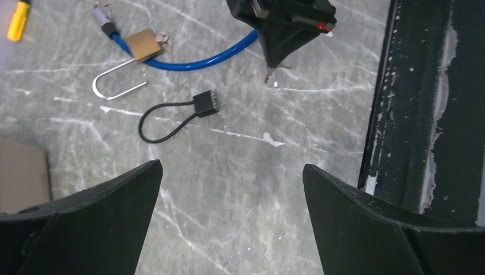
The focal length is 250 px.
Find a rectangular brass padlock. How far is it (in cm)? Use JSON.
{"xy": [143, 46], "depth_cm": 41.0}
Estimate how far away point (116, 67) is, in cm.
40.7
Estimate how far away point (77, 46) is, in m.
0.473
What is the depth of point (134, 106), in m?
0.418
